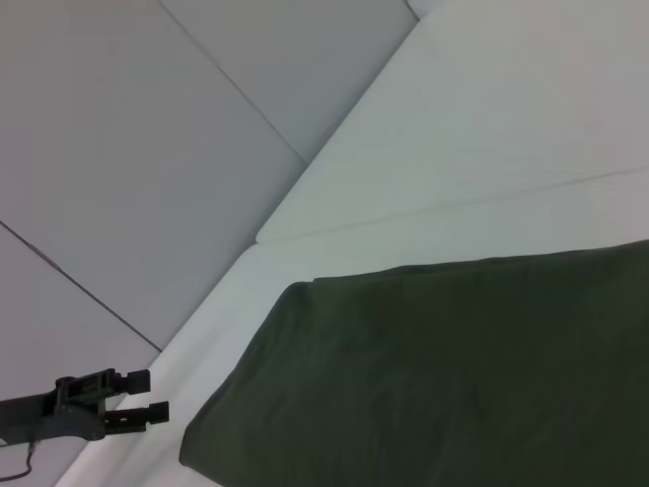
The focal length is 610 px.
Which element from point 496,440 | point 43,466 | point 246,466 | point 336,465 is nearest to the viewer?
point 496,440

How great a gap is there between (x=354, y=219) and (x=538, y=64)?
0.270 metres

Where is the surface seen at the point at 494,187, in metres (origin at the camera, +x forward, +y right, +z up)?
(0.563, 0.150, 0.053)

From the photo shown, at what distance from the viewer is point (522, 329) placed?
15.77 inches

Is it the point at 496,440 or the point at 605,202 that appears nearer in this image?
the point at 496,440

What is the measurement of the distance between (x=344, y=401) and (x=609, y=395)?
210 mm

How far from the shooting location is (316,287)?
2.170 ft

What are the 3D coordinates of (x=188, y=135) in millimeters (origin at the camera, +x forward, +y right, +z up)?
(939, -217, 167)

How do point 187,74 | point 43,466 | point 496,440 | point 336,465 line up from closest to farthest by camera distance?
point 496,440 → point 336,465 → point 43,466 → point 187,74

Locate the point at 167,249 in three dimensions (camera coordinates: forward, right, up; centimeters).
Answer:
(90.3, -23.9, -0.6)

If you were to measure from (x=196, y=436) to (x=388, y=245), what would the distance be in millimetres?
267

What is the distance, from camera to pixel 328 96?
1103mm

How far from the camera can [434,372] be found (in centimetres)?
43.2

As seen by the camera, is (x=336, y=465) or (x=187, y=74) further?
(x=187, y=74)

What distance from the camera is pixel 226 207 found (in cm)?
96.6

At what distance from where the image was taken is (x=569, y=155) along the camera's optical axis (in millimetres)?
514

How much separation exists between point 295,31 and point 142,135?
0.347 m

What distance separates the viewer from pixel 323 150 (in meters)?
1.053

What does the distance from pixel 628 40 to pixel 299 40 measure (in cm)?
61.5

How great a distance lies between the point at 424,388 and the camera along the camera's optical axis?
42.7cm

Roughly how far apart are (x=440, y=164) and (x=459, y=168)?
44 millimetres

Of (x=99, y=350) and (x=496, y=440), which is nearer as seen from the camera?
(x=496, y=440)

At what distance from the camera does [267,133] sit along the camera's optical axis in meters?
1.022
